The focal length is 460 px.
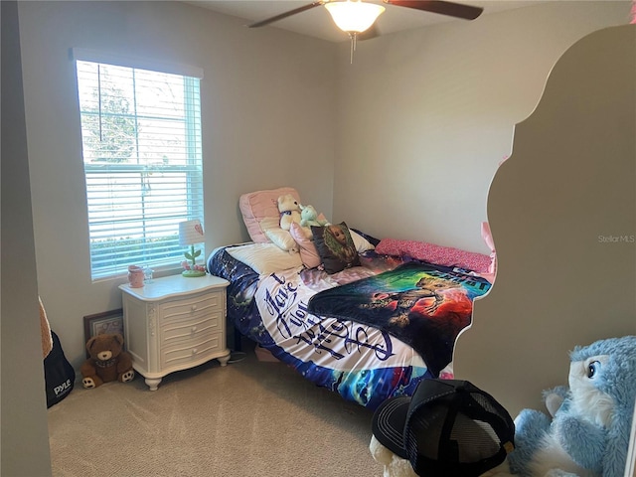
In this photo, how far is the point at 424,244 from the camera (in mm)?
3572

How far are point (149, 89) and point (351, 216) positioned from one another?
2.02m

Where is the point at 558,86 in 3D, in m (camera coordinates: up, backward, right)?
(0.36, -1.09, 0.57)

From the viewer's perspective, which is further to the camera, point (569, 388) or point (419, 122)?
point (419, 122)

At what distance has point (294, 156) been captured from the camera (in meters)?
3.94

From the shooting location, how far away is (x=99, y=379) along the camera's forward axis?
2.88 m

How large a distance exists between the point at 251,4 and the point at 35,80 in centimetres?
141

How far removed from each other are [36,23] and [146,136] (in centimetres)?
84

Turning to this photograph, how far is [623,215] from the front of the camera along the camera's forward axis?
1.06 metres

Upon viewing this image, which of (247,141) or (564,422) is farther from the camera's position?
(247,141)

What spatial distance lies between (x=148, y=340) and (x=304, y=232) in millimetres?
1247

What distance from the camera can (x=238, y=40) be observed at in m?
3.42

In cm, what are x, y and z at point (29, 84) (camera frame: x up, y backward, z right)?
(85, -255, -159)

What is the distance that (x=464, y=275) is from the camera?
9.97 ft

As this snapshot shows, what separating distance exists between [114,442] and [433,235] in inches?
102

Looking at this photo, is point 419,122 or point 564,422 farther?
point 419,122

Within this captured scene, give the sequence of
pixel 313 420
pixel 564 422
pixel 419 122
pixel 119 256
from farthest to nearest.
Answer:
1. pixel 419 122
2. pixel 119 256
3. pixel 313 420
4. pixel 564 422

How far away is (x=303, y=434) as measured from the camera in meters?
2.45

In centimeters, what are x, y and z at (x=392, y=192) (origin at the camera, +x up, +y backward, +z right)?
(39, -391, 63)

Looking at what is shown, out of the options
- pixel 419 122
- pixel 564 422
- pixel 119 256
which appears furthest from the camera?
pixel 419 122

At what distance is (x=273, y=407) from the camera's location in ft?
8.84

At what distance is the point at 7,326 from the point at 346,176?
357 centimetres

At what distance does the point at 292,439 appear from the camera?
2.40 m
